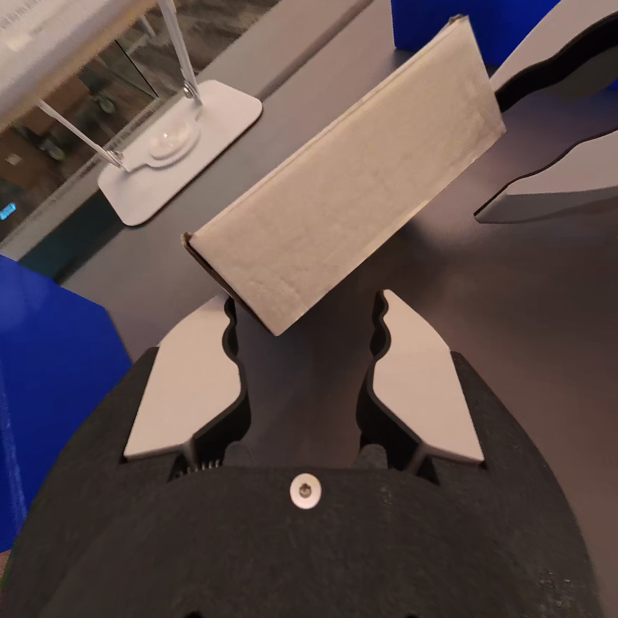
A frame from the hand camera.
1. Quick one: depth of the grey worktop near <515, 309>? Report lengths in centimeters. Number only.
16.2
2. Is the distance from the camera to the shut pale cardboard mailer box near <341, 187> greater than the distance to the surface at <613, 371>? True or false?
False
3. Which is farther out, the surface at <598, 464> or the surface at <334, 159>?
surface at <598, 464>
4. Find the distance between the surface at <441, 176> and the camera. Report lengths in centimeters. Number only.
12.2
